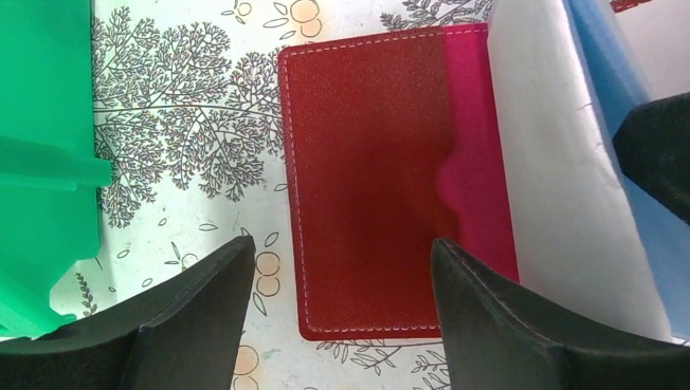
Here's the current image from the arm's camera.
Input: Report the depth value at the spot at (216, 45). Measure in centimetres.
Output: Around 17.9 centimeters
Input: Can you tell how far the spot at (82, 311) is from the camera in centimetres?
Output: Around 18.4 centimeters
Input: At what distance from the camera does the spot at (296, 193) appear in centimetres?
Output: Around 16.7 centimeters
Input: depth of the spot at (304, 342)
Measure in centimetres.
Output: Around 16.4 centimeters
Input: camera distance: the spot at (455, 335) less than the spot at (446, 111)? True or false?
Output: True
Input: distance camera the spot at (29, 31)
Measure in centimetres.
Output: Around 15.6 centimeters
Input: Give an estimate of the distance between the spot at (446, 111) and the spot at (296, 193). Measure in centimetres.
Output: Around 6.1 centimeters
